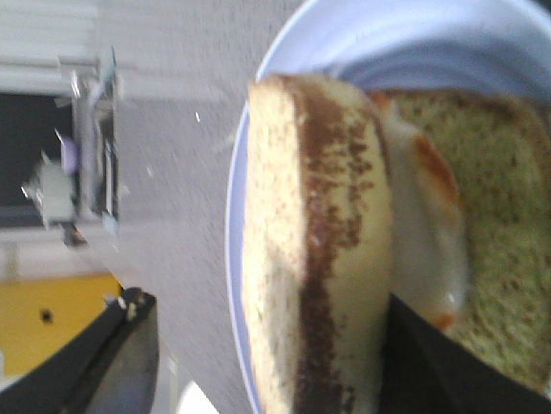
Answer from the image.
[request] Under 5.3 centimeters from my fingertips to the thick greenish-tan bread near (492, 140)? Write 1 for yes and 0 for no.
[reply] 0
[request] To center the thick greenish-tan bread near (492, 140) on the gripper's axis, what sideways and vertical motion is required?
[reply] 6.2 centimeters right and 4.0 centimeters up
